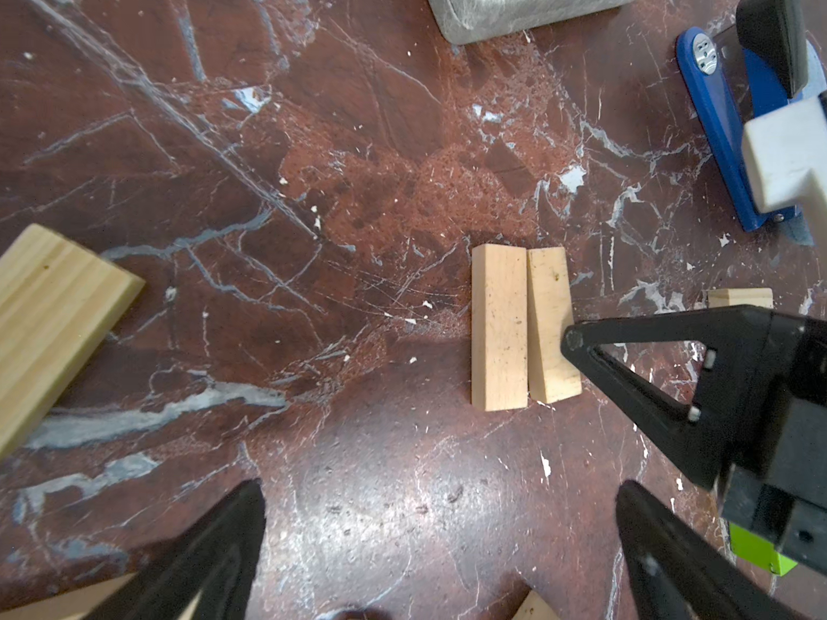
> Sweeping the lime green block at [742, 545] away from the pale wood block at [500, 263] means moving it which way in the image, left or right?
right
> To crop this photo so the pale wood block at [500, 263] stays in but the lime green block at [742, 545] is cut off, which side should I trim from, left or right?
right
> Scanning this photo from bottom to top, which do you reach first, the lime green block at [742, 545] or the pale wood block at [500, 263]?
the lime green block
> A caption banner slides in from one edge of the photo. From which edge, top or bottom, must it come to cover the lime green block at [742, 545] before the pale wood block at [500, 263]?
bottom
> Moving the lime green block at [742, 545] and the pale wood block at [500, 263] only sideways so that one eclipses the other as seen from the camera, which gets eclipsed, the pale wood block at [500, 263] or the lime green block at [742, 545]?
the lime green block
